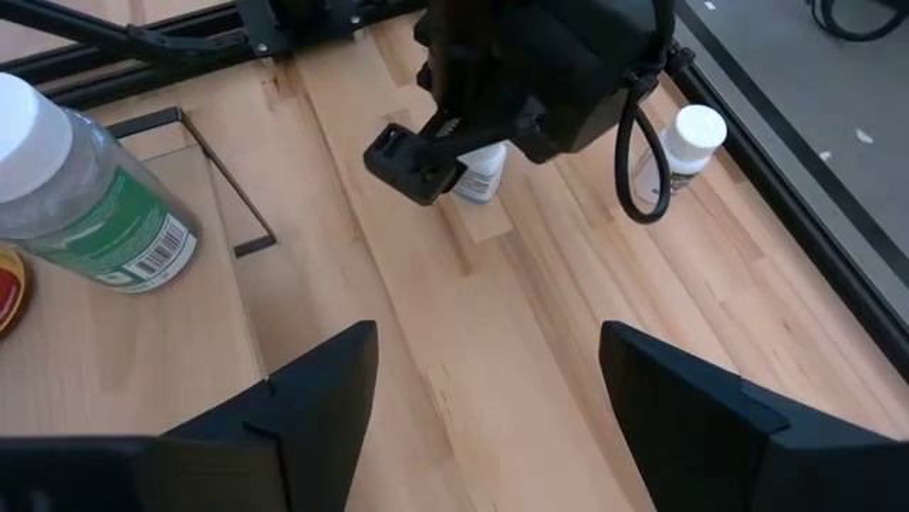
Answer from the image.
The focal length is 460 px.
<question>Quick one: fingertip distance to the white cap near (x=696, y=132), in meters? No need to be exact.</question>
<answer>Approximately 0.36 meters.</answer>
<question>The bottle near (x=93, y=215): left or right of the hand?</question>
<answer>Looks like left.</answer>
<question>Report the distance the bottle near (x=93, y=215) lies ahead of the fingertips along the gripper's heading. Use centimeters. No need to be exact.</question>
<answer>Estimated 9 centimeters.</answer>
